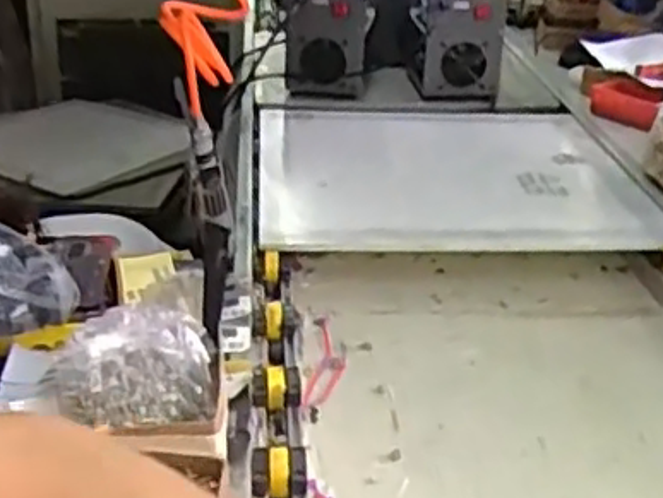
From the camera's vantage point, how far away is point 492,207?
1.463m

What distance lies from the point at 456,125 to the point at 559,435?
86.5 centimetres

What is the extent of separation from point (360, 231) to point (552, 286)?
0.276 m

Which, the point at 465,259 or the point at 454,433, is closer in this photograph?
the point at 454,433

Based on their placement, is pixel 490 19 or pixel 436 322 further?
pixel 490 19

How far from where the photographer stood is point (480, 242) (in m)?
1.396

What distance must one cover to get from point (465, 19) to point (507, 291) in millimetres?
727

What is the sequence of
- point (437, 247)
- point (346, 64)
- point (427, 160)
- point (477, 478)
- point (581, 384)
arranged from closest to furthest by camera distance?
1. point (477, 478)
2. point (581, 384)
3. point (437, 247)
4. point (427, 160)
5. point (346, 64)

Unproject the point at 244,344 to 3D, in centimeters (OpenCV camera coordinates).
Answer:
(-9.6, 10.5, 107.4)

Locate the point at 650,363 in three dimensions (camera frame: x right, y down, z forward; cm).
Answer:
(39.6, 14.3, 121.0)

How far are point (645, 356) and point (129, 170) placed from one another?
1.856m

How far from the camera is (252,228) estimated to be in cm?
134.9

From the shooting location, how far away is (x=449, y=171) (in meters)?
1.608

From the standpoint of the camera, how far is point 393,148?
1720 millimetres

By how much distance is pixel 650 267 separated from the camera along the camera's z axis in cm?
133.6

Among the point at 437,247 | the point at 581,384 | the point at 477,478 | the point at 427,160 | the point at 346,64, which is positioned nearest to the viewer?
the point at 477,478

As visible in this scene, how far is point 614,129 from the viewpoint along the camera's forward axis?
1.822 meters

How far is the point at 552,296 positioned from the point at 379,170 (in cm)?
41.5

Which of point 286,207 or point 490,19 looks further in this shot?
point 490,19

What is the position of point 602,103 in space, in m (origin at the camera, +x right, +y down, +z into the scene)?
(0.511, -0.274, 1.850)

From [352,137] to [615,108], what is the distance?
499 millimetres

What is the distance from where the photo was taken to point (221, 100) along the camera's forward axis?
5.976 feet

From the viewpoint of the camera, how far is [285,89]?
78.46 inches
